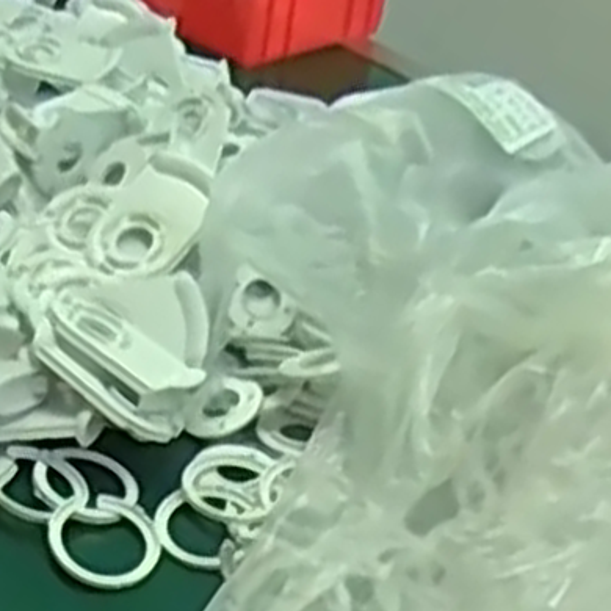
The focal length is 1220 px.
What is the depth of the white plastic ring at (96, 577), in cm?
56.1
